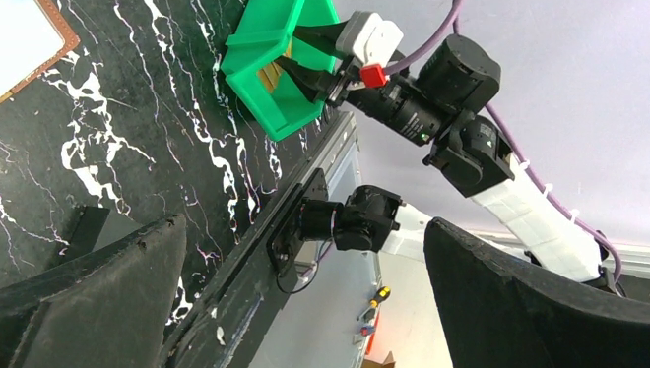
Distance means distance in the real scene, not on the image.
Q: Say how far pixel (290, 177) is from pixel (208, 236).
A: Roughly 20.2 cm in a straight line.
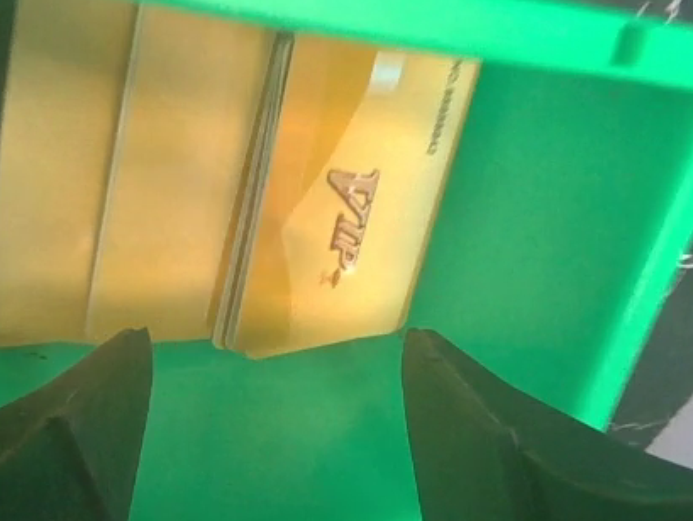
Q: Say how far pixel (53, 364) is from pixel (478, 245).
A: Roughly 11.1 cm in a straight line.
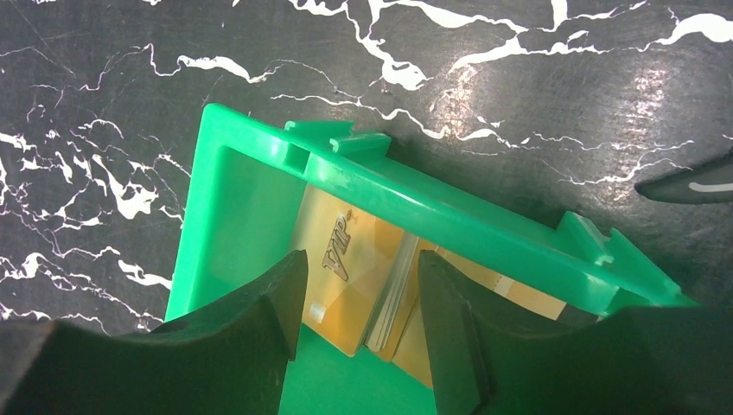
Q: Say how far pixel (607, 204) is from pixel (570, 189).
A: Roughly 1.5 cm in a straight line.
